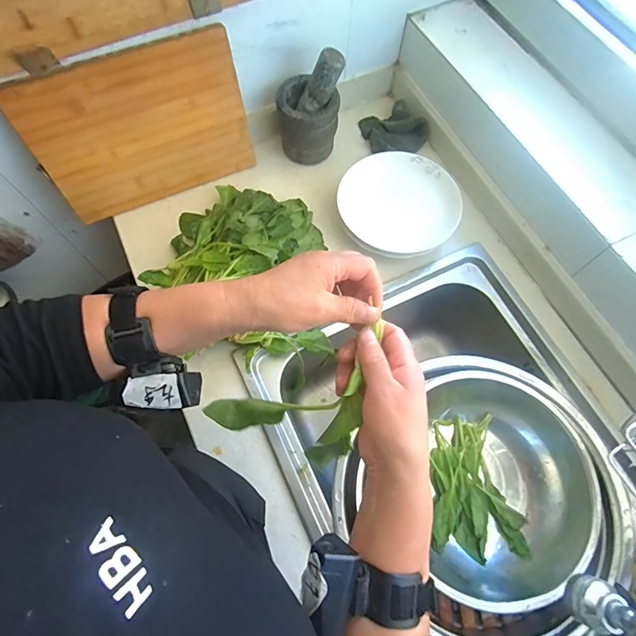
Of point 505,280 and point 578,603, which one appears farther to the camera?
point 505,280

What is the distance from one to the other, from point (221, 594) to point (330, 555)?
89 millimetres

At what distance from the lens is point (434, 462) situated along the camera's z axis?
59.9 centimetres

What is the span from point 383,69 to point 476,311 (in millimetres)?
500

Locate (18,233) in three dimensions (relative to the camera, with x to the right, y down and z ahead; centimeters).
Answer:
(-49.2, -14.0, 65.8)

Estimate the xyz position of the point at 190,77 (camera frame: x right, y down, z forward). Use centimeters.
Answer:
(-18.7, -35.2, 58.6)

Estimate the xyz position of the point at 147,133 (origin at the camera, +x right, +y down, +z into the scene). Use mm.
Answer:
(-262, -283, 614)

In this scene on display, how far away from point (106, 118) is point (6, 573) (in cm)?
59.4

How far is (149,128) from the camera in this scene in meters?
0.61

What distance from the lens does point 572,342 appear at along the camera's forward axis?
623mm

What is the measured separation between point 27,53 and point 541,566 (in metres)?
0.88

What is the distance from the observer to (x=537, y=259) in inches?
25.01

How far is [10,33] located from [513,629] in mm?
936

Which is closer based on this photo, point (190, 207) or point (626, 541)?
point (626, 541)

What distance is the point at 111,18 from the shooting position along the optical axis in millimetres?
465

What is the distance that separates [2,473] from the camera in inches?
7.72

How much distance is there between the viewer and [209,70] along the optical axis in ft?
1.93

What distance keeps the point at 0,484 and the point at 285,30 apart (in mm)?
696

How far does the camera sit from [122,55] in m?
0.53

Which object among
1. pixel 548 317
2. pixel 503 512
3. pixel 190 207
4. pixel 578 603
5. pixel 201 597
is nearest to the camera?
pixel 201 597

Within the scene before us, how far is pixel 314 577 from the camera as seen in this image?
0.940ft

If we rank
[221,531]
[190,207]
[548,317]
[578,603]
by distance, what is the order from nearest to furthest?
[221,531] < [578,603] < [548,317] < [190,207]

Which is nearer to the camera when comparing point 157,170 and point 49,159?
point 49,159
